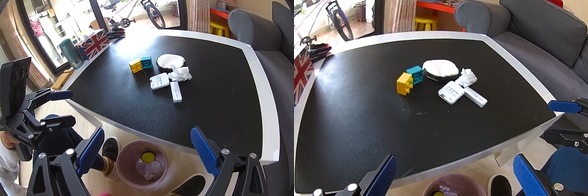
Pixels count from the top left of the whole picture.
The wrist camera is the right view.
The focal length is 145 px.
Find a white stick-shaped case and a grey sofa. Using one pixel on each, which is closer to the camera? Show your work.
White stick-shaped case: at (476, 97), depth ≈ 30.1 cm
Grey sofa: at (543, 35), depth ≈ 85.9 cm
Depths: 30.1 < 85.9
Answer: white stick-shaped case
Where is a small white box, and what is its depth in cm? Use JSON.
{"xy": [451, 93], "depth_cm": 28.9}
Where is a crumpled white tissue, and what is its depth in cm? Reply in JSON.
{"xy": [468, 78], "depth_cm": 30.2}
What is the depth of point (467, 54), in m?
0.445
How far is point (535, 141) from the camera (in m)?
0.877
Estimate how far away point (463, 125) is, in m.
0.259
